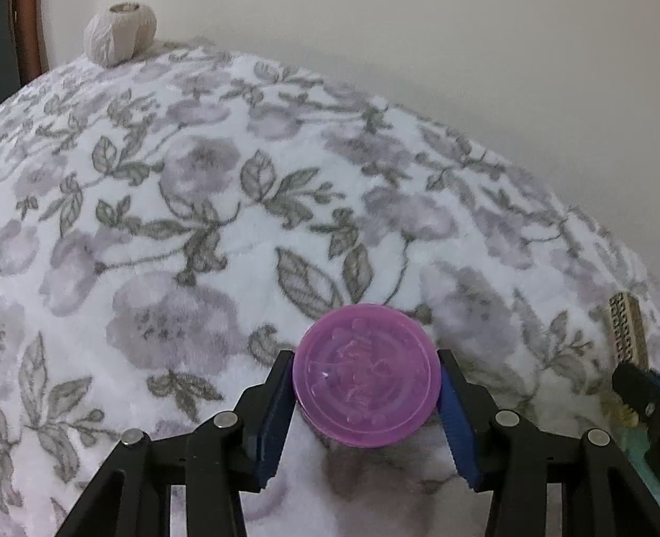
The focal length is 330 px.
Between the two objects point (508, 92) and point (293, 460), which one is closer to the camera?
point (293, 460)

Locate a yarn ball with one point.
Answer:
(121, 34)

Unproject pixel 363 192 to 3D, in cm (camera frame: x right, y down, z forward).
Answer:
(2.3, -5.3, 22.0)

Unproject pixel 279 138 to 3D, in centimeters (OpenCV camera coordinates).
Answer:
(-4.2, -10.4, 24.3)

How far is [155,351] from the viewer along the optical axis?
139 mm

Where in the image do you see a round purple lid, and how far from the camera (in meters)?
[366,375], 0.097 meters

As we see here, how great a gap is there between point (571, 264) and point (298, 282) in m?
0.221

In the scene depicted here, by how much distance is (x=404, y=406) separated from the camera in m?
0.093

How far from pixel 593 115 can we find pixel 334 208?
0.296m

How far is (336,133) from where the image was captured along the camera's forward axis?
257 millimetres

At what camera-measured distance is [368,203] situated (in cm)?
21.4

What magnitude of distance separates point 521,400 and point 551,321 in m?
0.067

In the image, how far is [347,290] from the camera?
6.86 inches

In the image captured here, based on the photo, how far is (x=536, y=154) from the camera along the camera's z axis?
292 mm

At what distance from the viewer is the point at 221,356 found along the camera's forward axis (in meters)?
0.144

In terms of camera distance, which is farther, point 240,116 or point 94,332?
point 240,116

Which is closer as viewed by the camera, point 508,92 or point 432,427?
point 432,427

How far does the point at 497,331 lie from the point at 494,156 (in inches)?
7.95

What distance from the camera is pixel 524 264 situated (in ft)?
0.676

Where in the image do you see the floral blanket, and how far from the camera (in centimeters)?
(195, 239), 17.9 centimeters
